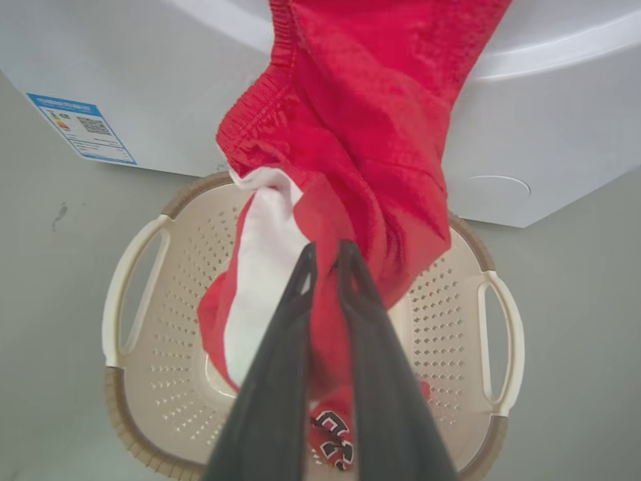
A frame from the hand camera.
Relative to the camera, the red cloth near [353, 134] is deeper than point [370, 248] by 0.039m.
Relative to the camera, point [418, 306] is deeper than point [254, 63] by 0.144m.
Relative to the camera, point [555, 221] is deeper than point [44, 250] by 0.094m.
The depth at point [68, 187] is 0.436m.
distance from point [597, 240] to the red cloth near [353, 134] is roughly 0.550m
